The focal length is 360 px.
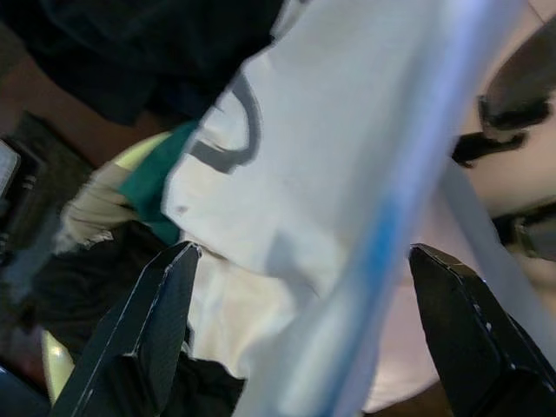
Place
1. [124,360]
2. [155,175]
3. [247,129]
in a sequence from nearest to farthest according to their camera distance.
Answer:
[124,360]
[247,129]
[155,175]

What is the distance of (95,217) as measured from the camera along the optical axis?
1.290 ft

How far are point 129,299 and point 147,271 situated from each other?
0.01m

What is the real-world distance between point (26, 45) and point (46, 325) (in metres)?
0.30

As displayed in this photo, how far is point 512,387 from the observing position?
0.220 ft

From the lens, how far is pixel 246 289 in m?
0.18

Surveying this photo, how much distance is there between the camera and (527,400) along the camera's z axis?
2.49 inches

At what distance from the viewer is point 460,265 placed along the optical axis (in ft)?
0.27

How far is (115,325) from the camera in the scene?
2.79 inches

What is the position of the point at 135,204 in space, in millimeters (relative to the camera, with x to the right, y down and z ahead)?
(-152, -3, 370)

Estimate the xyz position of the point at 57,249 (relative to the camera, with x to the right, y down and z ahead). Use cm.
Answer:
(-26.6, 5.1, 41.8)

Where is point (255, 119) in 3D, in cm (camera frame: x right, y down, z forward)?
(-1.3, -4.6, 18.7)

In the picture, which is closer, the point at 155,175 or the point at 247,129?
the point at 247,129

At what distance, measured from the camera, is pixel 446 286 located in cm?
8.0

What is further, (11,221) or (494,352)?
(11,221)

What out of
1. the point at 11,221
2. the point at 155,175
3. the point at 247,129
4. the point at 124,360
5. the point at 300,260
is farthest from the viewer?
the point at 11,221

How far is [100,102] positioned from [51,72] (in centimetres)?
5.8

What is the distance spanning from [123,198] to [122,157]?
0.04 meters

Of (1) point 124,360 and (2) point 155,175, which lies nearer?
(1) point 124,360

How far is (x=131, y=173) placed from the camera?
1.179 ft

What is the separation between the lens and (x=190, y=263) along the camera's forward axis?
0.10 m

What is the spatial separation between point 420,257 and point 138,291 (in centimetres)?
7.0

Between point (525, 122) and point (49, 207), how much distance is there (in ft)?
2.36
